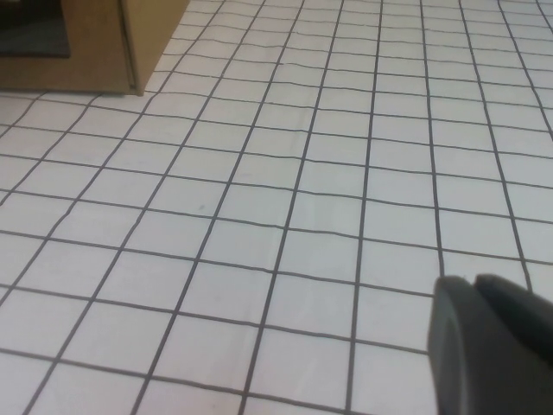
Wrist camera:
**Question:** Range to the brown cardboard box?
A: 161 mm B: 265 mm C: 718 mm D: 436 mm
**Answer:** D

